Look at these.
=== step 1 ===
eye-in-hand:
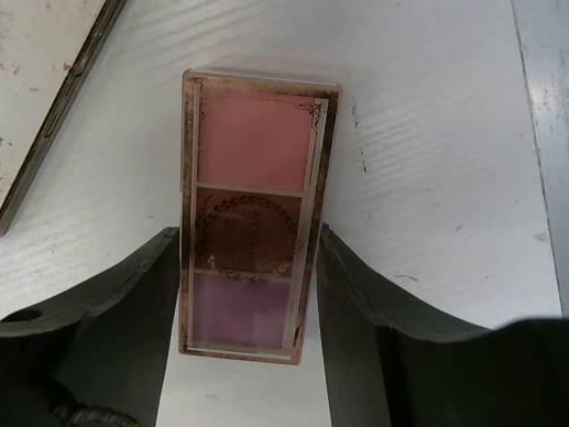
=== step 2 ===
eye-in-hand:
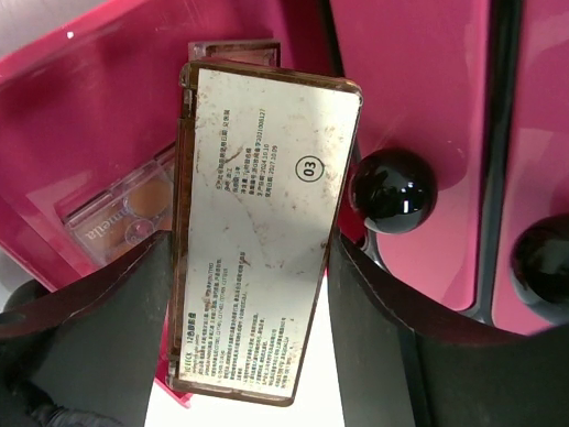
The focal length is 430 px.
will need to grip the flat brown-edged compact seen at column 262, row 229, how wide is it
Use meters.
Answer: 0.050 metres
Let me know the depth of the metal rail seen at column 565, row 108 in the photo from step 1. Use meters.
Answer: 0.143 metres or so.
